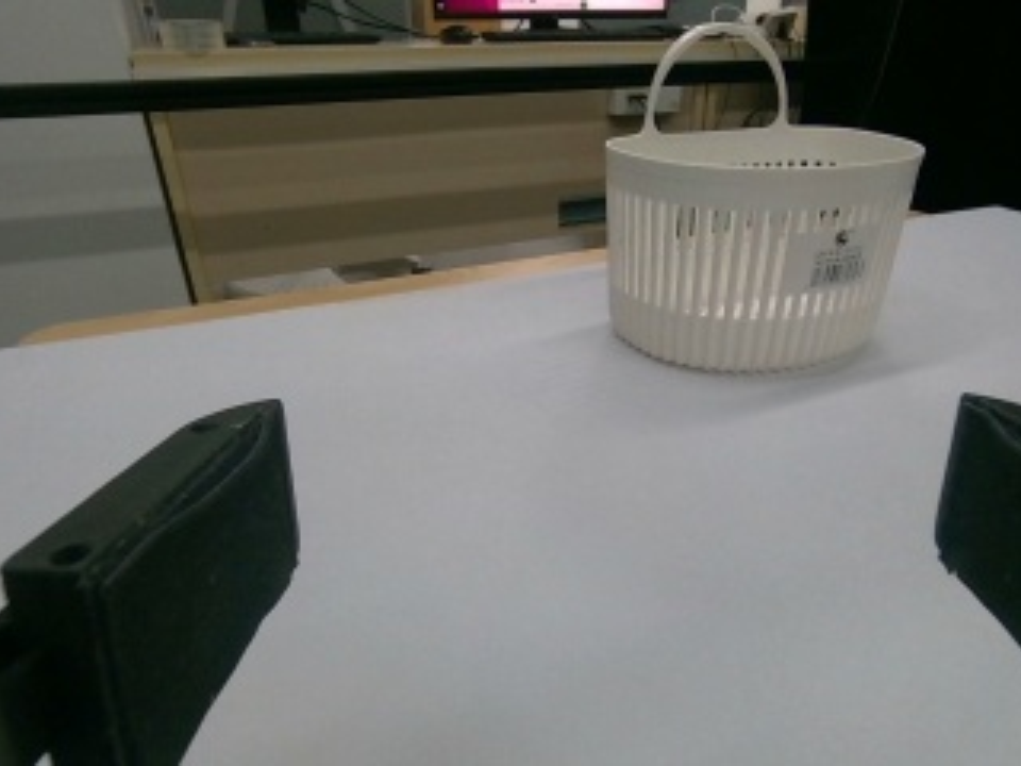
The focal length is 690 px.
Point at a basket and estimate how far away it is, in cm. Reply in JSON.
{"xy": [754, 215], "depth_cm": 30.1}
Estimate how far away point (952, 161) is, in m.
1.468
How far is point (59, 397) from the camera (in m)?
0.329
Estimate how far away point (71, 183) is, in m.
1.194
